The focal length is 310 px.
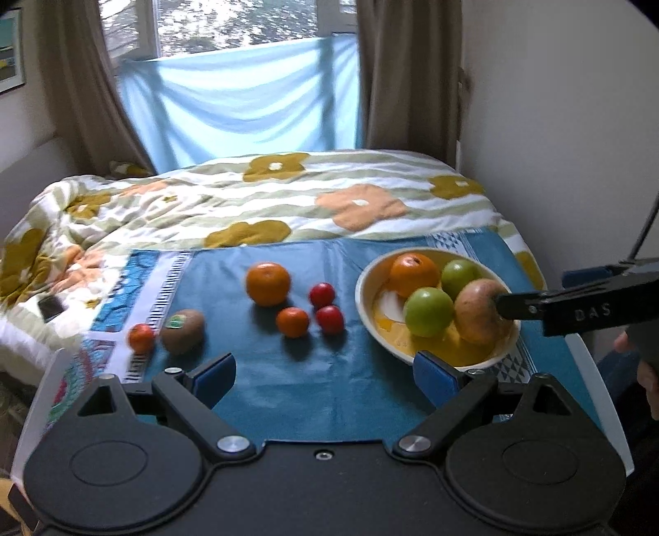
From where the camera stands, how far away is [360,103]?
1353mm

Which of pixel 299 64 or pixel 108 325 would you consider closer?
pixel 108 325

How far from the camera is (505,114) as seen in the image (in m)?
0.918

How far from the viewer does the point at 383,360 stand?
1.034 feet

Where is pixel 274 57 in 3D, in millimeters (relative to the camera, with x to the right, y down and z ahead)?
(-252, -1158, 1226)

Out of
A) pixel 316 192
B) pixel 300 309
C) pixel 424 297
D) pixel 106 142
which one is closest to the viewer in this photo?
pixel 424 297

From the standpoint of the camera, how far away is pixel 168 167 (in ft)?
5.049

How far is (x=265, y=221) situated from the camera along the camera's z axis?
2.898ft

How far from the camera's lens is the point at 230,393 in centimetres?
29.3

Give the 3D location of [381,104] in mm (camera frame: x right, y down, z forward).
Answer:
(277, -880, 1285)

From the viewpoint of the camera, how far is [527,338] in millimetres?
318

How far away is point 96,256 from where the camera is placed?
0.837 metres

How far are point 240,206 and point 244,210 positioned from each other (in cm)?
4.3

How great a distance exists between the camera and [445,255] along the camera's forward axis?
0.403 metres

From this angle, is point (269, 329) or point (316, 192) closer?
point (269, 329)

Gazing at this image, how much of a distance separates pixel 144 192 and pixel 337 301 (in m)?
1.093

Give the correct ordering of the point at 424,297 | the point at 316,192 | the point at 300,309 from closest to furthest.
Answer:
1. the point at 424,297
2. the point at 300,309
3. the point at 316,192

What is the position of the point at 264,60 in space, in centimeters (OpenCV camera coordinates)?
(-30.3, -114.3, 123.0)

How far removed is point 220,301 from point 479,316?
31.6 centimetres

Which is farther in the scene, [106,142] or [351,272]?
[106,142]

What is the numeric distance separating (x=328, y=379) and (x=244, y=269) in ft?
0.725

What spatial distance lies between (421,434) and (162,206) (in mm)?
1179

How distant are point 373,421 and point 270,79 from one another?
1.611 m
